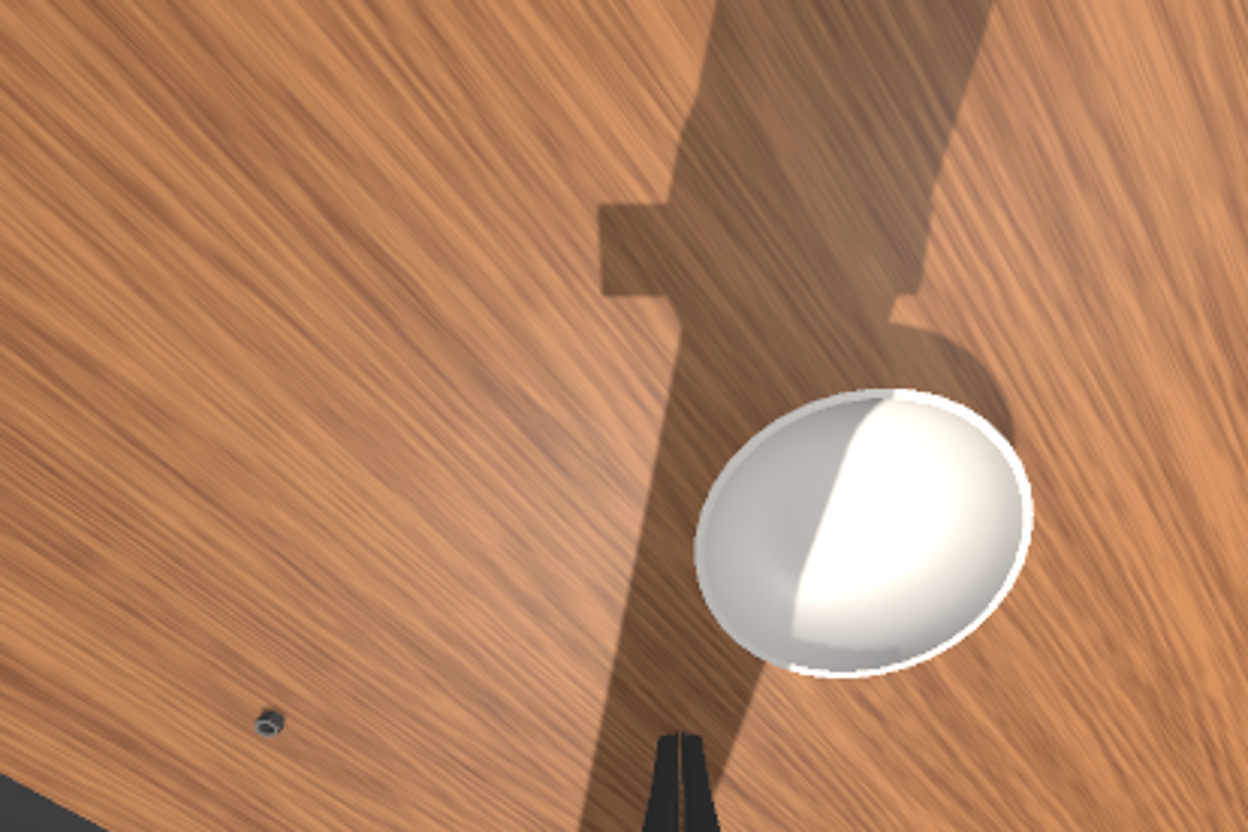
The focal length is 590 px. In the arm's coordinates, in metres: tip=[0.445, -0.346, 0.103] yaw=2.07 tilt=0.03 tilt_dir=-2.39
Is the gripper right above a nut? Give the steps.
Nut: at (269, 724)
Spot straight below the gripper: (679, 539)
Error right in the image ≈ -0.181 m
Error up in the image ≈ -0.092 m
Image right, in the arm's axes = (cos(yaw), sin(yaw)) = (cos(2.07), sin(2.07)) = (-0.479, 0.878)
Image up, in the arm's axes = (-sin(yaw), cos(yaw)) = (-0.878, -0.479)
Move = error right * image right + error up * image up = -0.181 * (-0.479, 0.878) + (-0.092) * (-0.878, -0.479) = (0.167, -0.115) m
Target = tip + move = (0.445, -0.346) + (0.167, -0.115) = (0.612, -0.461) m
Distance to move = sqrt(0.167^2 + (-0.115)^2) = 0.203 m
Lined up (within 0.02 m)? 0.203 >= 0.02, so no
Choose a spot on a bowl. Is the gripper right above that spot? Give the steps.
Bowl: at (863, 532)
Spot straight below the gripper: (679, 539)
Error right in the image ≈ 0.069 m
Error up in the image ≈ 0.005 m
Image right, in the arm's axes = (cos(yaw), sin(yaw)) = (cos(2.07), sin(2.07)) = (-0.479, 0.878)
Image up, in the arm's axes = (-sin(yaw), cos(yaw)) = (-0.878, -0.479)
Move = error right * image right + error up * image up = 0.069 * (-0.479, 0.878) + 0.005 * (-0.878, -0.479) = (-0.037, 0.058) m
Target = tip + move = (0.445, -0.346) + (-0.037, 0.058) = (0.408, -0.288) m
Distance to move = sqrt((-0.037)^2 + 0.058^2) = 0.069 m
Lined up (within 0.02 m)? 0.069 >= 0.02, so no
